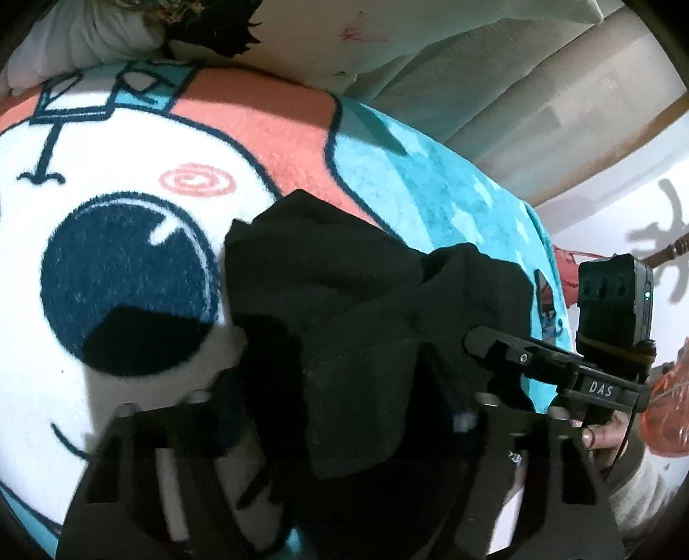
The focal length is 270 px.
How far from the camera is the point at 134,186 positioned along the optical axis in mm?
106

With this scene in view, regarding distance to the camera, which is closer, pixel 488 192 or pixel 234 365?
pixel 234 365

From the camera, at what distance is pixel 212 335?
0.361 feet

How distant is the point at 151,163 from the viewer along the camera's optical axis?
11.4 cm

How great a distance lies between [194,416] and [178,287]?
68 millimetres

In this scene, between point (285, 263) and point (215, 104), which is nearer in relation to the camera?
point (285, 263)

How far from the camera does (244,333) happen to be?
0.116m

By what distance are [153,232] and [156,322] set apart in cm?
4.6

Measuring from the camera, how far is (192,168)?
128 mm

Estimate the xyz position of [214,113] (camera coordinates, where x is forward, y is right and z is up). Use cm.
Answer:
(14.4, -9.0, 12.0)

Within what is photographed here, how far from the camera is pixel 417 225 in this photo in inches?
8.45

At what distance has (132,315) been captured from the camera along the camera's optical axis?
0.092m

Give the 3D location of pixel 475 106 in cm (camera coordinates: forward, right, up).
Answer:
(25.2, 17.0, 22.4)

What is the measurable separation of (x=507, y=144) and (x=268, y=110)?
367 millimetres

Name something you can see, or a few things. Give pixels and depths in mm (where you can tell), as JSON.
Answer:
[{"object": "cartoon blanket", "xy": [142, 142], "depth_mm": 113}, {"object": "black pants", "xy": [345, 319]}]

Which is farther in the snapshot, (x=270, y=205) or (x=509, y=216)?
(x=509, y=216)

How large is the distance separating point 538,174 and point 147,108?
1.972 ft

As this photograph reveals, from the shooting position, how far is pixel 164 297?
10.3 centimetres
